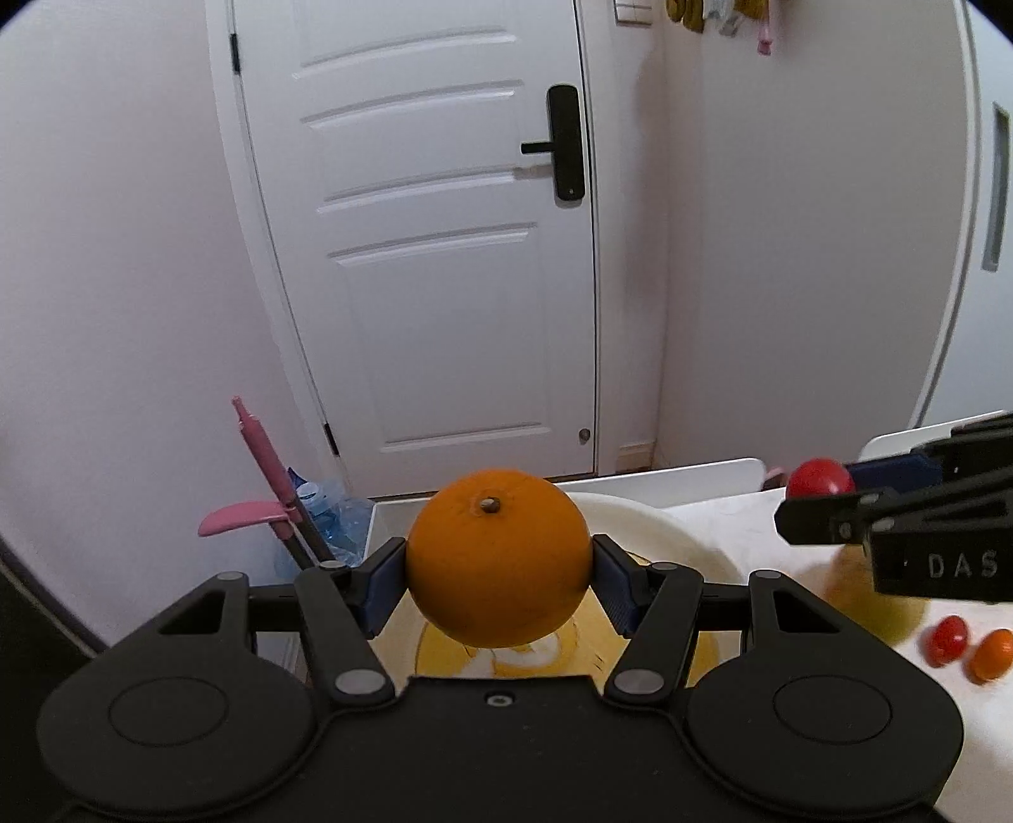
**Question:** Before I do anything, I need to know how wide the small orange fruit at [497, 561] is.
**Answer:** 5.4 cm

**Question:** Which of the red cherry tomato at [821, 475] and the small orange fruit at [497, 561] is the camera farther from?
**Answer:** the red cherry tomato

